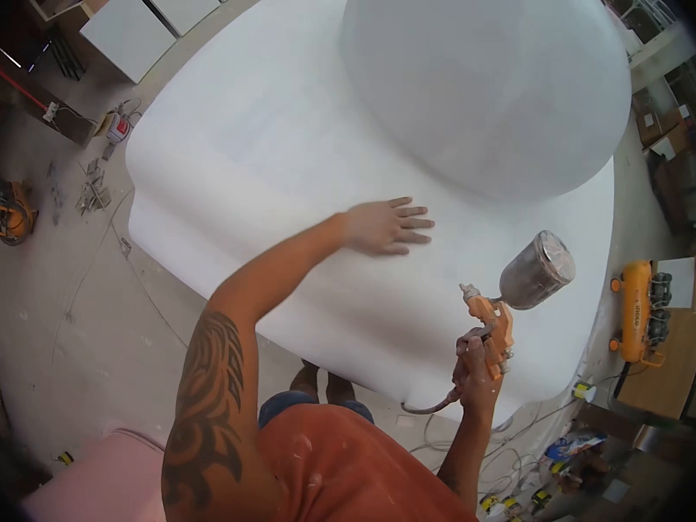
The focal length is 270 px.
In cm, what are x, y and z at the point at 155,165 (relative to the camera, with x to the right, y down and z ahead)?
(-52.3, -25.3, 55.0)

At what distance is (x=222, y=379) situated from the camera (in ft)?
0.706

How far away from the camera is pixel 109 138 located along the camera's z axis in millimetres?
1091

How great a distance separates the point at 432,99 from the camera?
478mm

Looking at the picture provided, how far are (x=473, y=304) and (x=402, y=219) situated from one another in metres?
0.230

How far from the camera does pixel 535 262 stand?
26.9 cm

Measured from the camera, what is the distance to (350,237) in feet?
1.564

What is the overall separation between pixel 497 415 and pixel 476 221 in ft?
2.478

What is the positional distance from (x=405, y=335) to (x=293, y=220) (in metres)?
0.372

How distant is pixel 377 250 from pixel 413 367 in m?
0.366

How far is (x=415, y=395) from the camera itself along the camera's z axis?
0.735 m

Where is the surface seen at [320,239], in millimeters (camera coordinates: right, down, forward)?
(-45, -35, 431)

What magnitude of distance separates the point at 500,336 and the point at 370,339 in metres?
0.370

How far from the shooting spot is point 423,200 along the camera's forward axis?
545mm

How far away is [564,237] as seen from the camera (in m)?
0.531

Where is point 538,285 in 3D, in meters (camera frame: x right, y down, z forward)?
(0.235, 0.033, 0.267)

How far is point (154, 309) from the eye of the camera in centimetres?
123.6

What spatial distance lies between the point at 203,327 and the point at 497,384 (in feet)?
1.283
